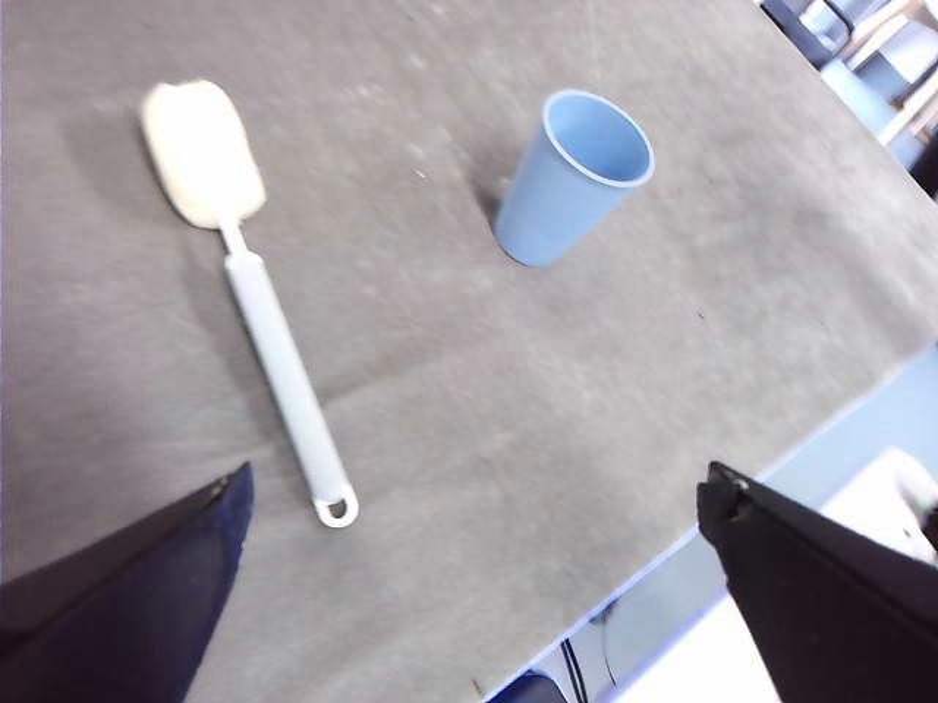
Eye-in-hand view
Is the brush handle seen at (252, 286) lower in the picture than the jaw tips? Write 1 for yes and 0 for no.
0

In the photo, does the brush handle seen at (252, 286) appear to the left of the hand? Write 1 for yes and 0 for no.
1

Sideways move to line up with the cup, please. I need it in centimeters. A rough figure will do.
8 centimeters right

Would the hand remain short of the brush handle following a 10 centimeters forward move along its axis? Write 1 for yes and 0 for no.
1

